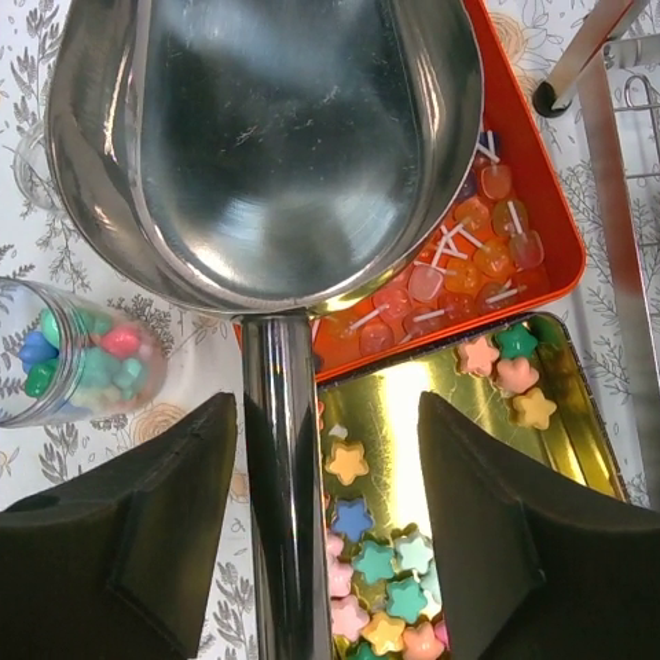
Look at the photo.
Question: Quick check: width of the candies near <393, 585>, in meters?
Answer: 0.023 m

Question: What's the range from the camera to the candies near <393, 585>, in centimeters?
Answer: 29.7 cm

